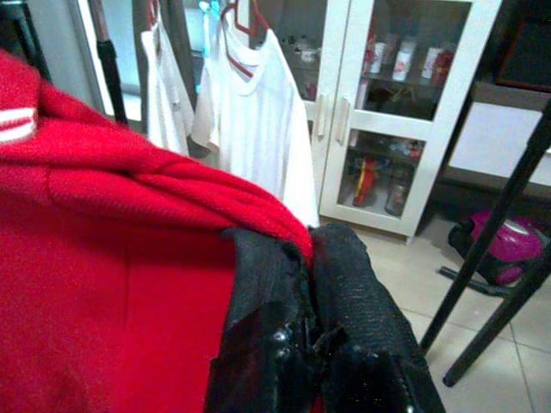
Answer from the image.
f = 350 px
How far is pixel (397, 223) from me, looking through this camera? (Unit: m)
About 1.221 m.
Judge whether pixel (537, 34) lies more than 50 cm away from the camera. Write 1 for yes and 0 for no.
1
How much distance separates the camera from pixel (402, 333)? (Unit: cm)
About 6.0 cm.
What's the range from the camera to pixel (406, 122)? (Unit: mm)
About 1031 mm.
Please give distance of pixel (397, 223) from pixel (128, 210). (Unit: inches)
About 48.4 in.
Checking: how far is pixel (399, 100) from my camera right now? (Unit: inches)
About 40.2 in.
